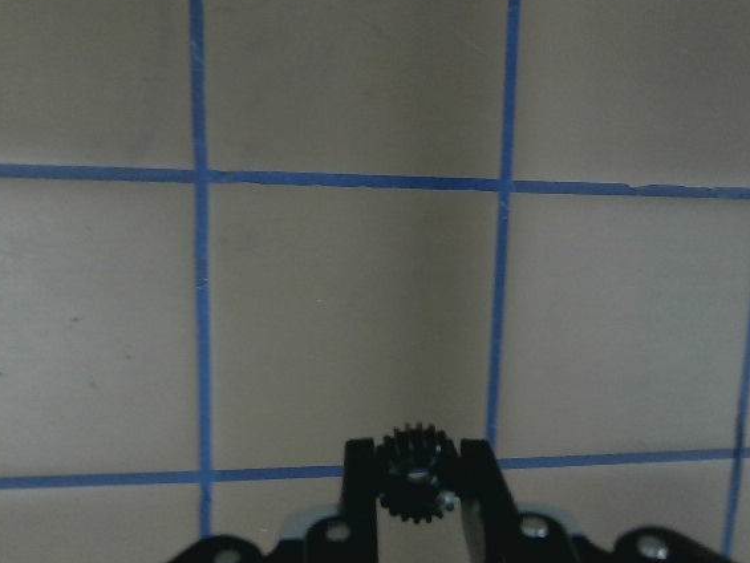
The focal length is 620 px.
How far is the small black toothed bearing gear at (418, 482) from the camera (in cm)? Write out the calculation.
Physical size ≈ 2.2 cm
Edges: (415, 427), (421, 519)
Size in pixels = sqrt((421 - 415)^2 + (519 - 427)^2) = 92 px
Depth = focal length * physical size / size in pixels = 620 * 2.2 / 92 = 14.8 cm
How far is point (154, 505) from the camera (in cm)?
49.9
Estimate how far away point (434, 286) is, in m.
0.504
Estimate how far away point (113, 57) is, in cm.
44.2
